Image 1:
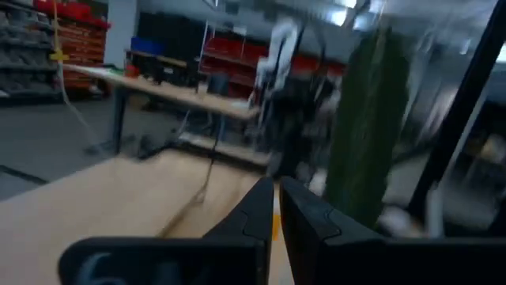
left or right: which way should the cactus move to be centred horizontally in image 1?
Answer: left
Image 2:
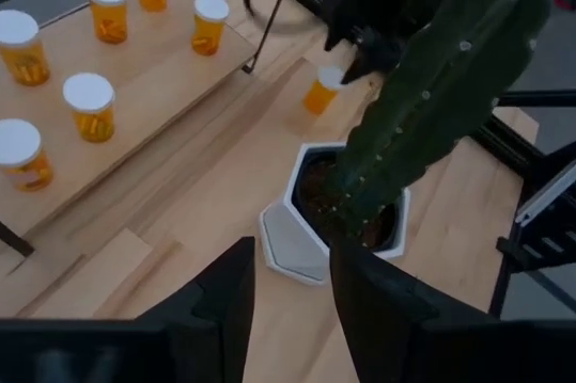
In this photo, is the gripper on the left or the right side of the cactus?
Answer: left
